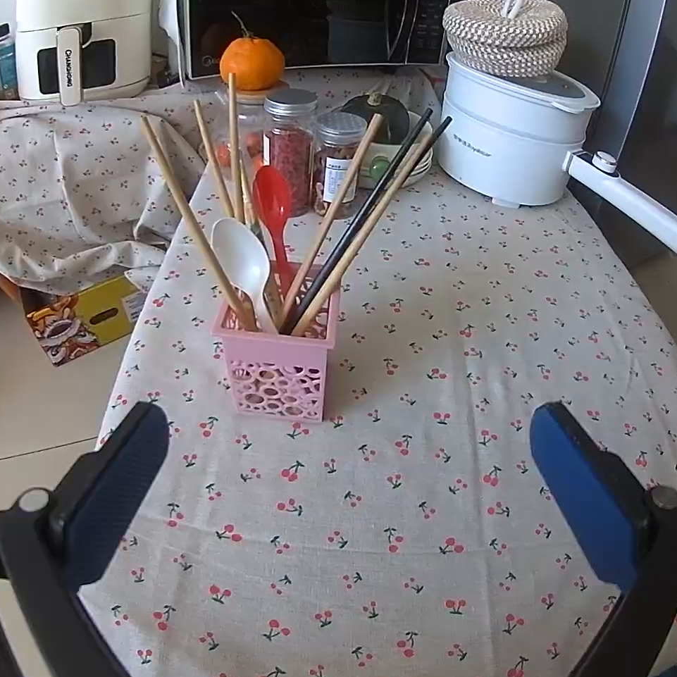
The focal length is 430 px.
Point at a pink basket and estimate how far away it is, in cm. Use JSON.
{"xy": [278, 374], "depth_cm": 28.3}
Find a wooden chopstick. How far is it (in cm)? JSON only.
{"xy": [243, 316], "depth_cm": 27.6}
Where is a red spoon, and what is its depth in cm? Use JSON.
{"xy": [270, 189], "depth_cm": 29.8}
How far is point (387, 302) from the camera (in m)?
0.431
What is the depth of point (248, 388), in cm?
29.8
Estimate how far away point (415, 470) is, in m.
0.298
